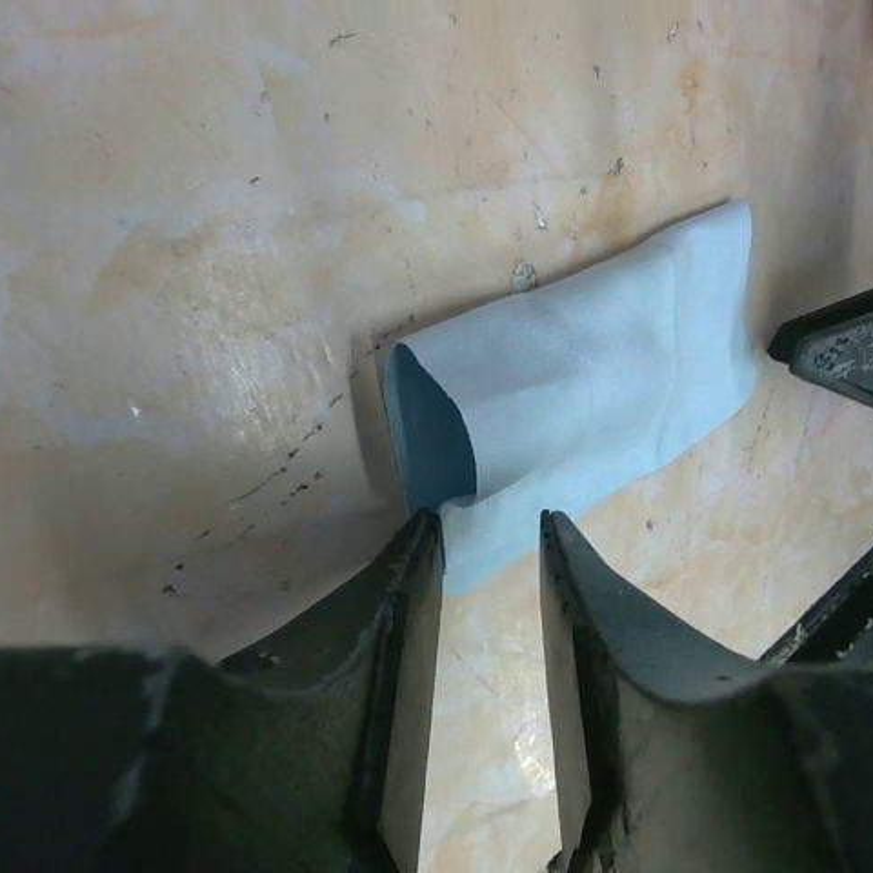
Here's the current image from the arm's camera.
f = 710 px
My fingers vs the light-blue pouch @ (595, 373): how far apart, left to right? Right: 24 mm.
What distance along the pointing axis separates the jaws from the light-blue pouch @ (595, 373)? 34 mm.
